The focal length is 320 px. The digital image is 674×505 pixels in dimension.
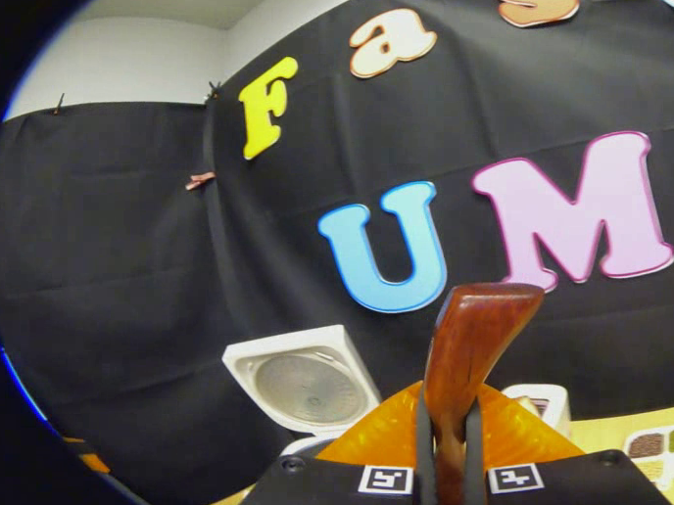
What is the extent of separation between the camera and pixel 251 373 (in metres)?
0.51

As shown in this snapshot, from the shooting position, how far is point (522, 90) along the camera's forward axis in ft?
1.52

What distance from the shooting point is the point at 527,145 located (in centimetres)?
48.2

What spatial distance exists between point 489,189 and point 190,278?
1025 millimetres

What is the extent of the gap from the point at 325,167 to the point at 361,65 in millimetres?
331

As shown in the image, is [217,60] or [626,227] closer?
[626,227]

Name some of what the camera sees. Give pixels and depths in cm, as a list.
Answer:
- wooden spoon (471, 349): 8.5 cm

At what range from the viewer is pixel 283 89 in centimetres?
86.8

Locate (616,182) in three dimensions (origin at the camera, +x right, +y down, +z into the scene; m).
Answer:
(0.480, -0.144, 0.378)

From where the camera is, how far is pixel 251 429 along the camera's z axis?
3.425 ft

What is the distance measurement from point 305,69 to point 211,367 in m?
1.19

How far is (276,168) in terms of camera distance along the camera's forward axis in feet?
2.98

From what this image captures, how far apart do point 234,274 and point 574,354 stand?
970 millimetres

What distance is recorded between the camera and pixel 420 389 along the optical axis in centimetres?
11.9

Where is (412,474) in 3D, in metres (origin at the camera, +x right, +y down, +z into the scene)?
(0.013, 0.068, 0.064)

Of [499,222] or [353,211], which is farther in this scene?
[353,211]

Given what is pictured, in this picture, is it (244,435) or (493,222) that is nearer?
(493,222)

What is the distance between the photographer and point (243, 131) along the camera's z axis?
0.96m
